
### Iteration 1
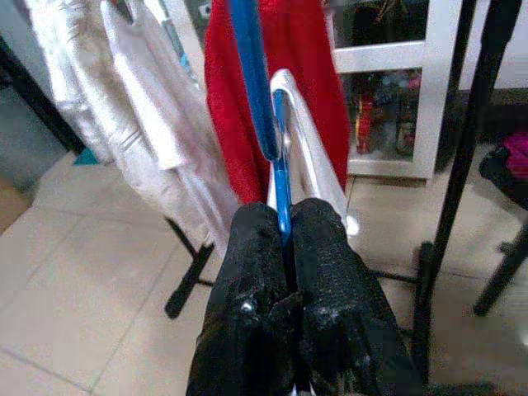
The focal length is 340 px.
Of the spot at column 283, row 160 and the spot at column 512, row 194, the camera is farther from the spot at column 512, row 194.

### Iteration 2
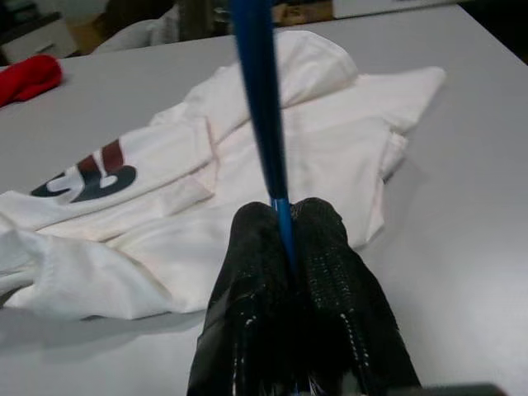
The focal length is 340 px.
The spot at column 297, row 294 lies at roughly 2.6 inches from the camera.
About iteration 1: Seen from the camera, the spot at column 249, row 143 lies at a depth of 12.2 inches.
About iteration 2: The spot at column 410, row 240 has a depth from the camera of 8.9 inches.
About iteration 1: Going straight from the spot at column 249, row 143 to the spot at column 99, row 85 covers 9.9 inches.
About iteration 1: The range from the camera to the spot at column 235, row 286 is 2.5 inches.
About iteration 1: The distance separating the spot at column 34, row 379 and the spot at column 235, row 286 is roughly 44.7 inches.
